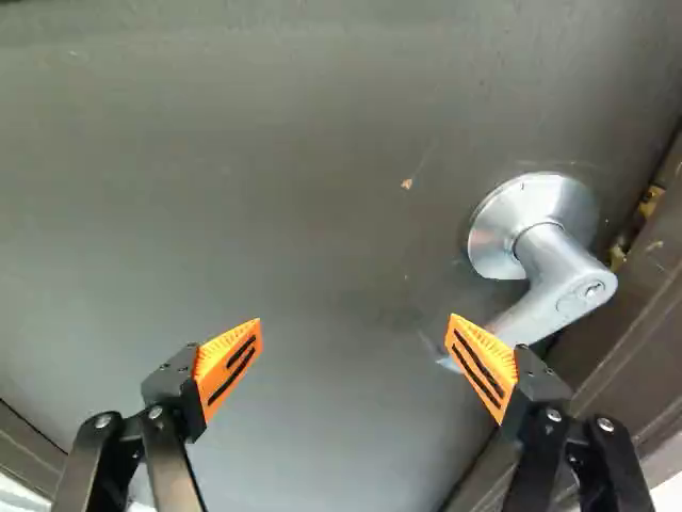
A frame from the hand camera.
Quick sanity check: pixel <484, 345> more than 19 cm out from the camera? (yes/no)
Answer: no
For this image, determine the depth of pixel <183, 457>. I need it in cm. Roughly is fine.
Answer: 9 cm
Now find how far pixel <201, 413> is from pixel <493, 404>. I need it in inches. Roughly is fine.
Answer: 6 in
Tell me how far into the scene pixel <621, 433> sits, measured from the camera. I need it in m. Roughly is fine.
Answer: 0.09 m
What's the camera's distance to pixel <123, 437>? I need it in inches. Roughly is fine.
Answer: 4 in
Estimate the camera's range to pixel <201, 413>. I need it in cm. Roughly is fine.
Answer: 12 cm
